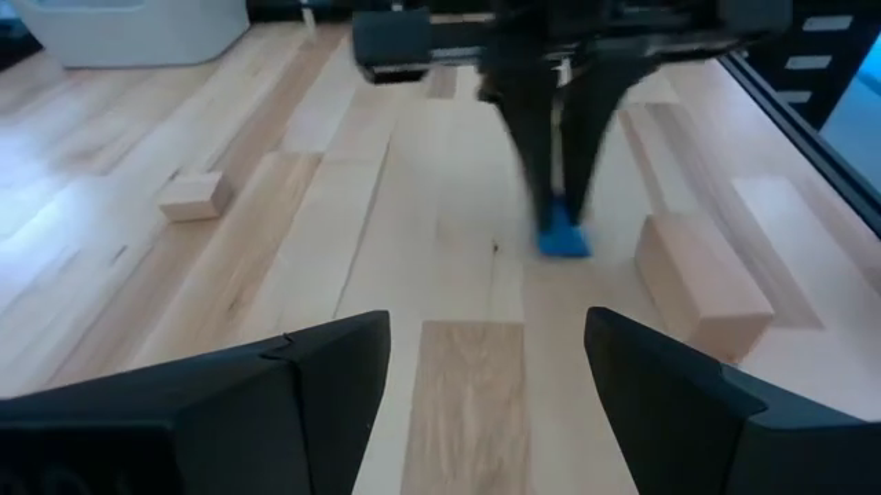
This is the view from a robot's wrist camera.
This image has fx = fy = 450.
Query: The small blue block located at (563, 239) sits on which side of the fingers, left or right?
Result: Right.
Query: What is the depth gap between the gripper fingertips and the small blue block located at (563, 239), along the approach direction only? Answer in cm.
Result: 12.1 cm.
